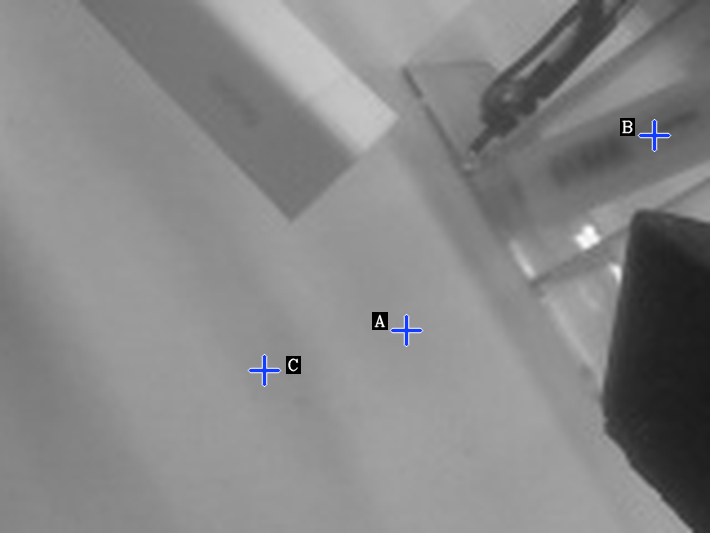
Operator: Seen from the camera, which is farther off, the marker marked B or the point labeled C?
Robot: marker marked B
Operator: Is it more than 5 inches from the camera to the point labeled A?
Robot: yes
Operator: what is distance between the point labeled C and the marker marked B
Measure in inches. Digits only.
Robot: 5.2
